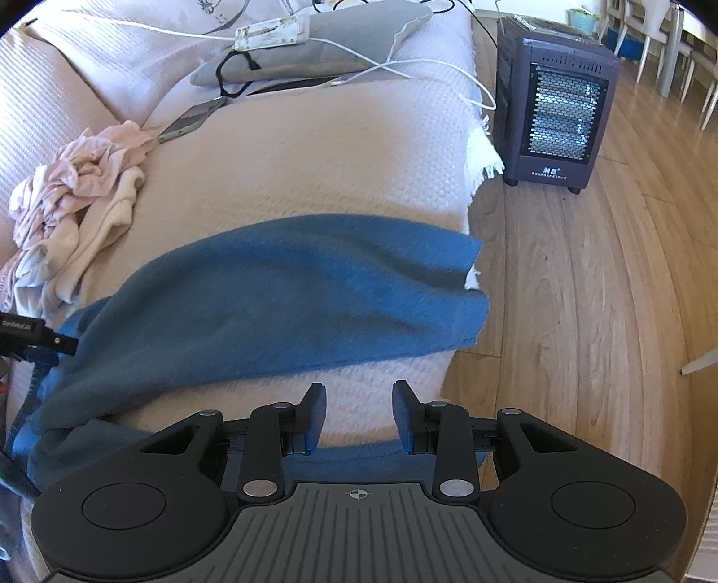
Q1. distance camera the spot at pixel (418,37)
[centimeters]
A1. 44.0 centimeters.

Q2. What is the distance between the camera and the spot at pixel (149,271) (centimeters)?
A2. 23.6 centimeters.

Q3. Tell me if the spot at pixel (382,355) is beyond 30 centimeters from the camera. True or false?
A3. False.

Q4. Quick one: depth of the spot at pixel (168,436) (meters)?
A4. 0.070 meters.

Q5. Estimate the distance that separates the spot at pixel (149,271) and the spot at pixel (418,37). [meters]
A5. 0.567 meters.

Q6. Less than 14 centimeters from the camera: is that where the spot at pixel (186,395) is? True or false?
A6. False.

